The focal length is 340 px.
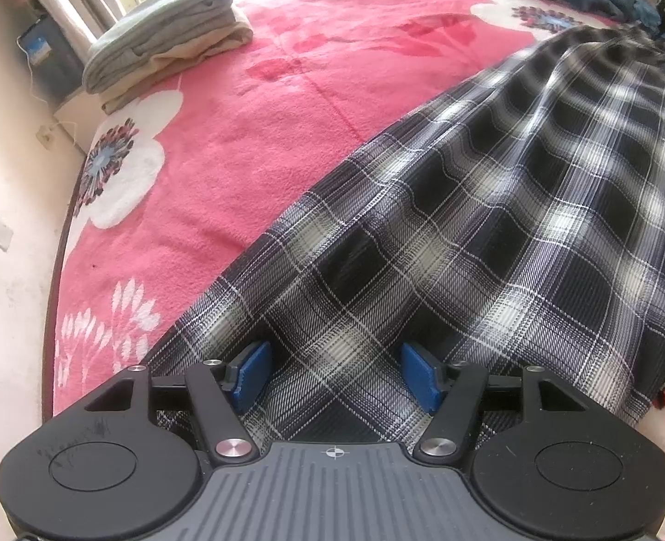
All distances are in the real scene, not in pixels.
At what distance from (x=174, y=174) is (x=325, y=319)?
18.3 cm

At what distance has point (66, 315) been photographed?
0.742ft

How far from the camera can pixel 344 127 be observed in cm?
23.1

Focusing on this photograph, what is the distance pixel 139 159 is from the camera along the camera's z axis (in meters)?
0.27

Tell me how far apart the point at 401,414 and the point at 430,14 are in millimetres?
427

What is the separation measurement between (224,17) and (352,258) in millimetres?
385

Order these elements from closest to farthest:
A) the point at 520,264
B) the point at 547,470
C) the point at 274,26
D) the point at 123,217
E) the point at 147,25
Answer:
the point at 547,470 → the point at 520,264 → the point at 123,217 → the point at 147,25 → the point at 274,26

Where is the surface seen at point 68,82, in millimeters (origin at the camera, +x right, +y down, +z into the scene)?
(-1028, -721, 897)

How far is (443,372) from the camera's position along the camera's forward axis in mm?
103

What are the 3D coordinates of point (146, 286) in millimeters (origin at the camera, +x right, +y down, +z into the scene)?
(-121, 11, 203)

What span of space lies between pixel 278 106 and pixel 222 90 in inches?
3.32

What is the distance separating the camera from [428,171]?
17.4 cm

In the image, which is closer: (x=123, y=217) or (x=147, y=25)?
(x=123, y=217)

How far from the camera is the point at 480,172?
17.7 cm

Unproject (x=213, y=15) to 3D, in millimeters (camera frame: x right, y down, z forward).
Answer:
(-148, -314, 323)

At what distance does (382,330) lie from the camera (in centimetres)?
14.8

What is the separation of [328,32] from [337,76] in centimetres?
12.1

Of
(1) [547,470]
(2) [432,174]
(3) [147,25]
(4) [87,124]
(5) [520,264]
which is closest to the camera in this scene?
(1) [547,470]

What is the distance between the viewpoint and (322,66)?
287 mm

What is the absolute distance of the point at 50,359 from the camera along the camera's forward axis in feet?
2.44

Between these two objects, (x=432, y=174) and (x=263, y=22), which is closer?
(x=432, y=174)
